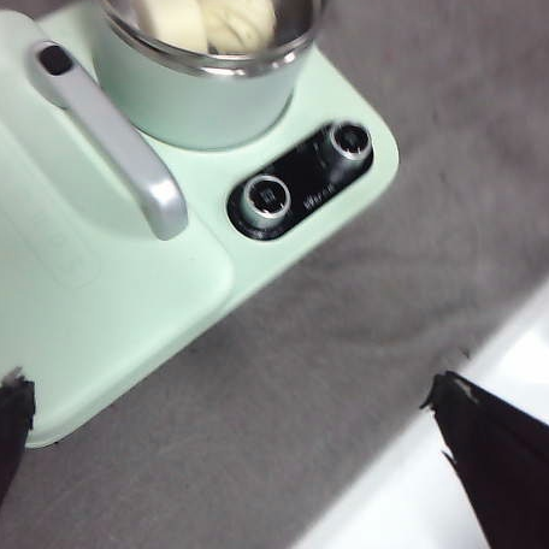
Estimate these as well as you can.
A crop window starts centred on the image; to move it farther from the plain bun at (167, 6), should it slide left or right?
right
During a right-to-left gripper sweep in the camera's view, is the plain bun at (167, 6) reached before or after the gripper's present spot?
after
